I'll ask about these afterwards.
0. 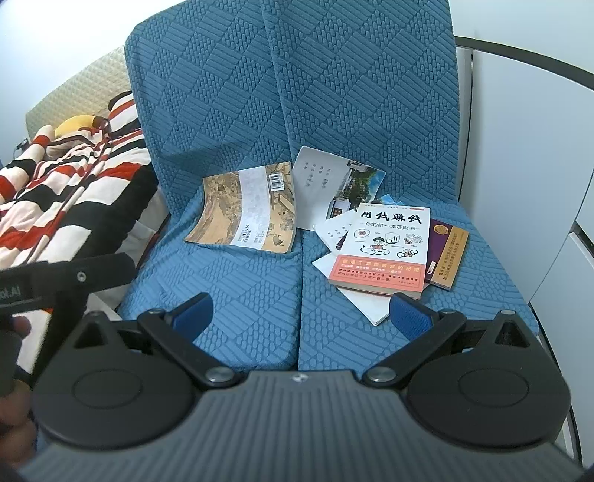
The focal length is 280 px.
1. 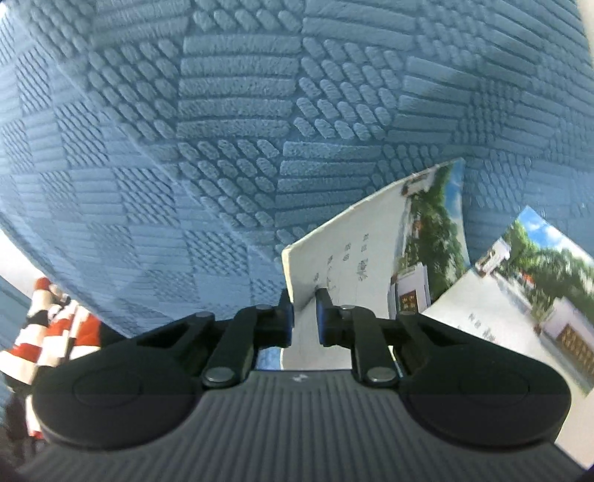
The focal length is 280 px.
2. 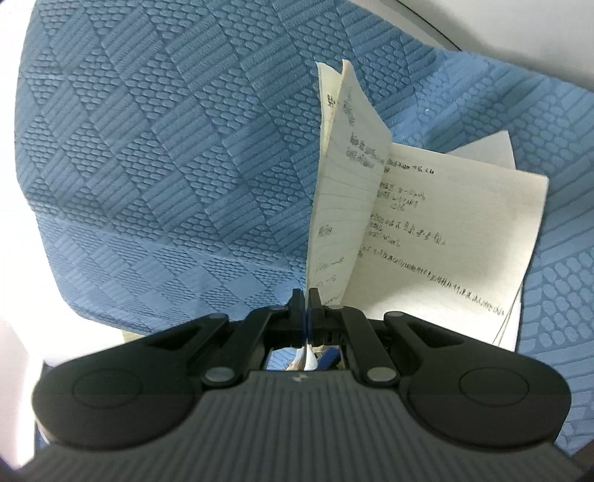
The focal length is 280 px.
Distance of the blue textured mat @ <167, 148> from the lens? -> 28.0 cm.
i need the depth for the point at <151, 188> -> 30.0 cm.
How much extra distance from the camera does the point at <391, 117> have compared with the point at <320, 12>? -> 7.8 cm.
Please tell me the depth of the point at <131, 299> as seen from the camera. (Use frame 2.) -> 45.8 cm.
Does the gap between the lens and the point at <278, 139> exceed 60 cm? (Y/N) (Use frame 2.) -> N.
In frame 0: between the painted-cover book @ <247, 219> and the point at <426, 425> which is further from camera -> The painted-cover book @ <247, 219>.
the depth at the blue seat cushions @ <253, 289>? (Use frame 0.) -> 45.9 cm.
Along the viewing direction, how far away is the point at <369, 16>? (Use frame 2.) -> 22.2 cm.
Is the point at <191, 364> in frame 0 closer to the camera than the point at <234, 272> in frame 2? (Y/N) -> Y.
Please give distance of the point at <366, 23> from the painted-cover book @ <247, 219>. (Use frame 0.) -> 45.5 cm.
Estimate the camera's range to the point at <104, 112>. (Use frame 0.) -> 124.0 cm.
